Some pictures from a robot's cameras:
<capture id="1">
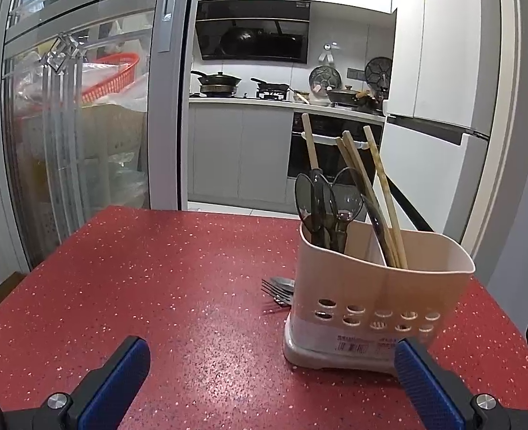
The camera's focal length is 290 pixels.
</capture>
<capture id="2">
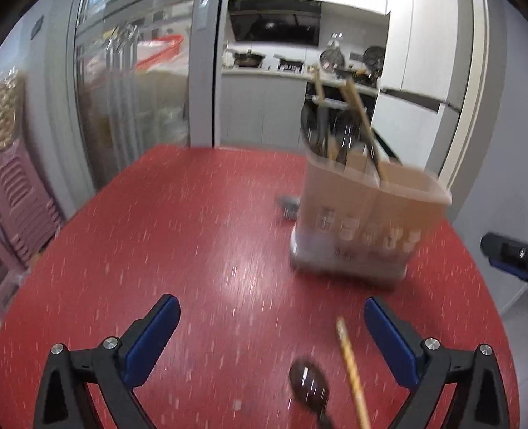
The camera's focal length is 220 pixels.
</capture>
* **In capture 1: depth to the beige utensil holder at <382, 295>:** 8 inches
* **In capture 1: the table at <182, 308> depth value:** 13 inches
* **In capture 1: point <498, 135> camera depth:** 16 inches
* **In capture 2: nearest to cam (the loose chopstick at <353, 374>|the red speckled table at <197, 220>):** The loose chopstick
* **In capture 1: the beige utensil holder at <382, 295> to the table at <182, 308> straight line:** 9 inches
